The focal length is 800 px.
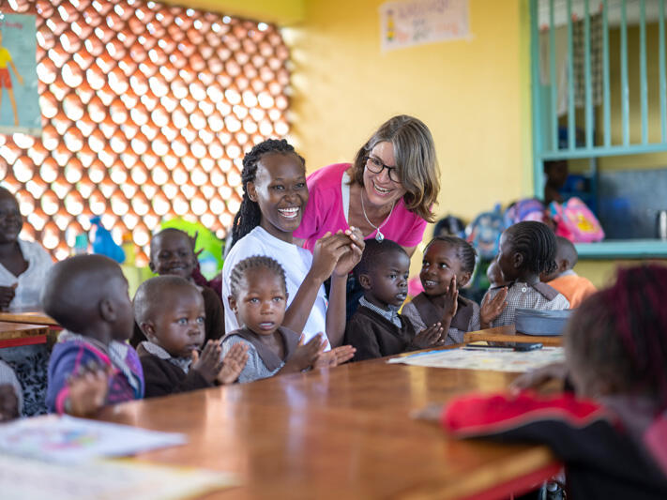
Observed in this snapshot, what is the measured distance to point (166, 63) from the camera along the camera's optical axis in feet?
17.3

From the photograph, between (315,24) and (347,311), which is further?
(315,24)

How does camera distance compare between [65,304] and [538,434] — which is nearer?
[538,434]

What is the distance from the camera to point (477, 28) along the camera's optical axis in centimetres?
502

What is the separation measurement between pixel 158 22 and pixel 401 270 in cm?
365

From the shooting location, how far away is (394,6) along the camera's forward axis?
5.44 metres

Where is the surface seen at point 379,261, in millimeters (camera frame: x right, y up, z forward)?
(130, -32, 2249)

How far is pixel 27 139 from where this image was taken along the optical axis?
4544 millimetres

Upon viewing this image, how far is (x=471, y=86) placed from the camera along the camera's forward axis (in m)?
5.10

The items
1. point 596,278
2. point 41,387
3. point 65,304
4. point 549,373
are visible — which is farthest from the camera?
point 596,278

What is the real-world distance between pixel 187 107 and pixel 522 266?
3.50 metres

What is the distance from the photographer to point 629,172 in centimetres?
577

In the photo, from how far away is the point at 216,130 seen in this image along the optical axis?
218 inches

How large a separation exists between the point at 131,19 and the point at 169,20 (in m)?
0.29

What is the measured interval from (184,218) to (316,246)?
3443 mm

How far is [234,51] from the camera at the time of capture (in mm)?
5699

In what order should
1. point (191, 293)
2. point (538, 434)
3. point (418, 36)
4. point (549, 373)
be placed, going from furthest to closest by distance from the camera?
point (418, 36) → point (191, 293) → point (549, 373) → point (538, 434)

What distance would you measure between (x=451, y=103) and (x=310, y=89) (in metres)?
1.30

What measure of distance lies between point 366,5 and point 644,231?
101 inches

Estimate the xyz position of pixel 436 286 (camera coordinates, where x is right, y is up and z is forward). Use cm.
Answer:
(32, -11, 247)

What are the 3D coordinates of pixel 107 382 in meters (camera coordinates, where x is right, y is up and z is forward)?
(-0.32, -0.19, 1.14)

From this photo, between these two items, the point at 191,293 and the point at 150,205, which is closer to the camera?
the point at 191,293

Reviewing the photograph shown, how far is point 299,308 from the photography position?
200 cm
